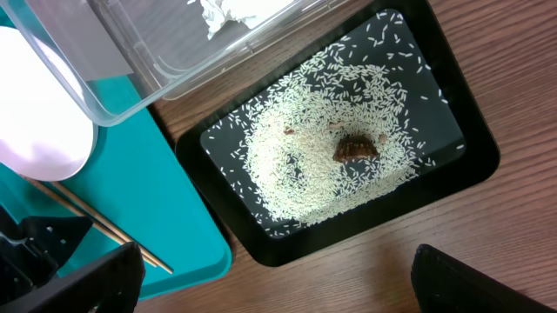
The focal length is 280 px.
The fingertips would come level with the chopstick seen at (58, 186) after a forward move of twenty-six centimetres.
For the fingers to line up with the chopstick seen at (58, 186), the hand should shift thirty-one centimetres to the left.
